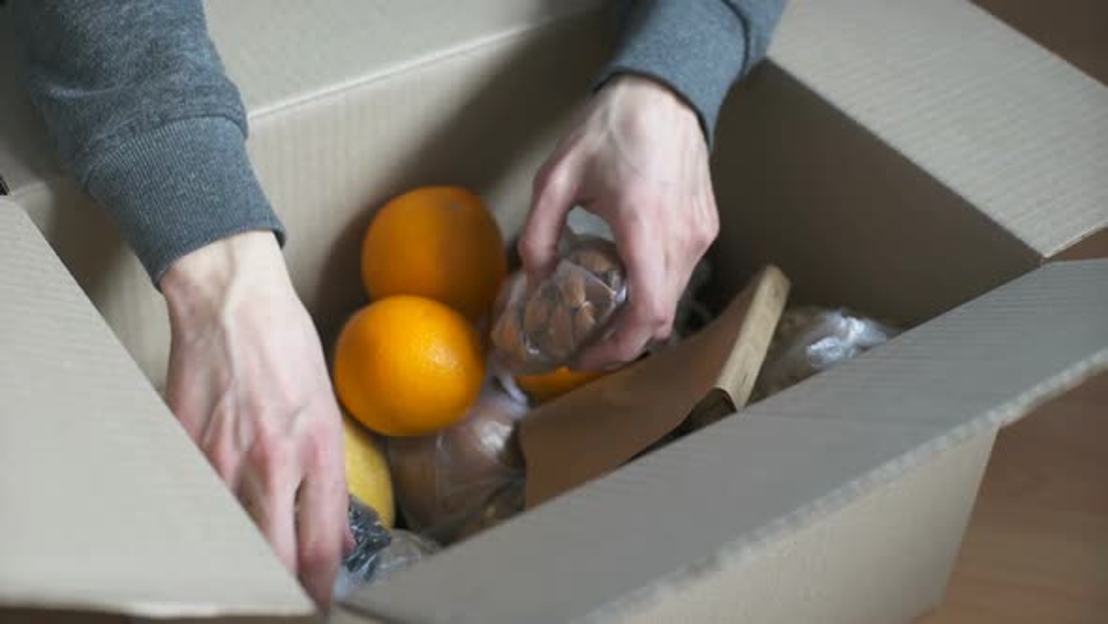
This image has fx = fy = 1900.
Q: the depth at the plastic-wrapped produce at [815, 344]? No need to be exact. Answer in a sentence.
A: Relative to the camera, the plastic-wrapped produce at [815, 344] sits at a depth of 97 cm.
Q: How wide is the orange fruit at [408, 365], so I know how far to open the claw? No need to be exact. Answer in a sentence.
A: The real width of the orange fruit at [408, 365] is roughly 8 cm.
